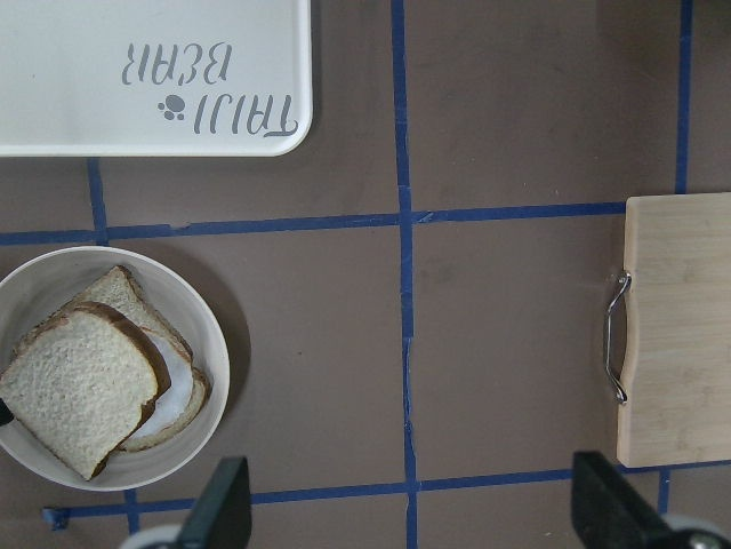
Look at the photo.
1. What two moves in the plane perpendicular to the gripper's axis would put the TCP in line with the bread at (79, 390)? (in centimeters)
Left: 24.3 centimeters, then down: 6.3 centimeters.
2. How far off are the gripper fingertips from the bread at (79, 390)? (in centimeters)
35.8 centimeters.
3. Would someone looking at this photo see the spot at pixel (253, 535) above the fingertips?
No.
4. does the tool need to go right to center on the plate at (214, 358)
No.
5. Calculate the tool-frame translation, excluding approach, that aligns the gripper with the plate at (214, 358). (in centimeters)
Left: 13.9 centimeters, then down: 4.2 centimeters.
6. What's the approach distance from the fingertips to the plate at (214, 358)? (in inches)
10.7 inches.
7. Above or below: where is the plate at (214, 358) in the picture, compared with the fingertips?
Above.
